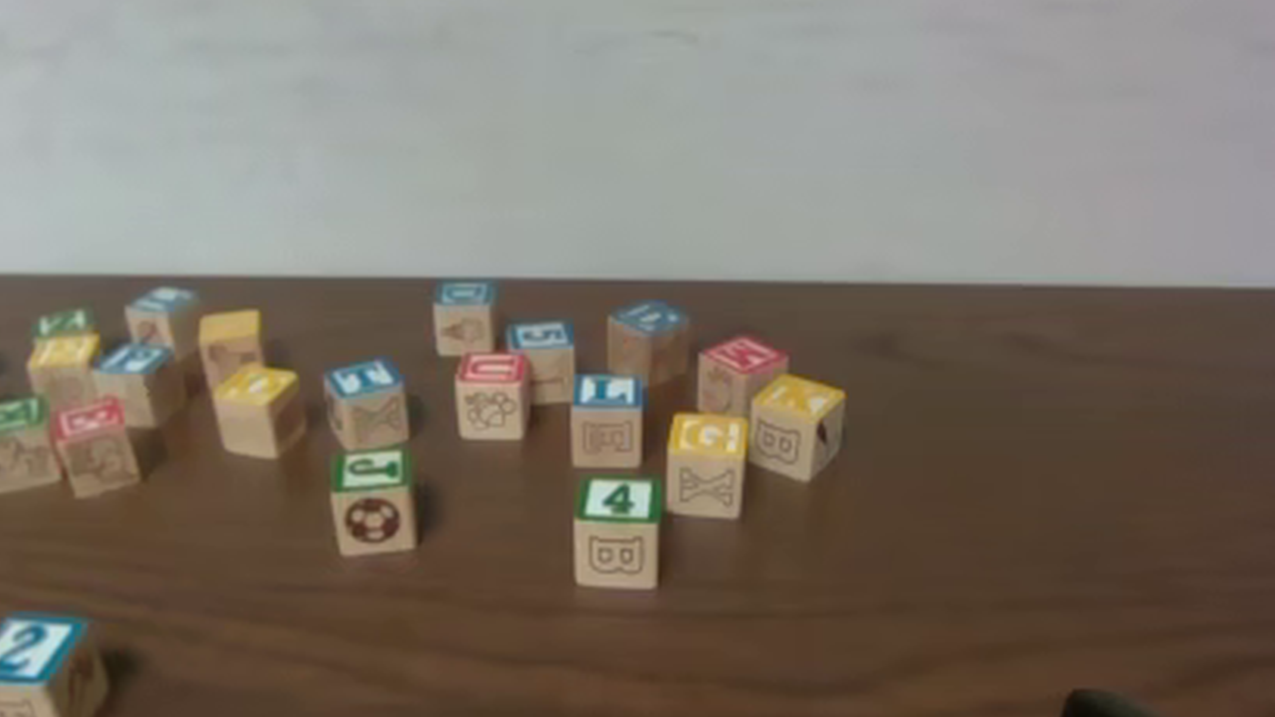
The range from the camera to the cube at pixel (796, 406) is 42.0 centimetres.
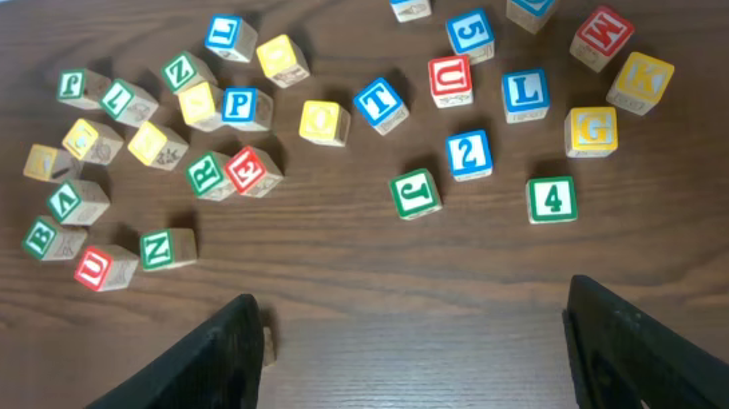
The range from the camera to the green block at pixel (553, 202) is 30.0 centimetres.
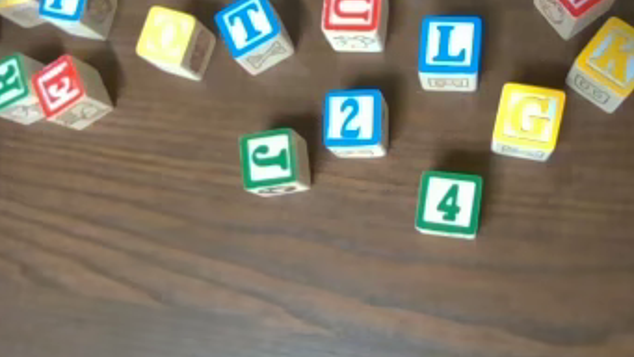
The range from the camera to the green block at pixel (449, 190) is 30.2 centimetres.
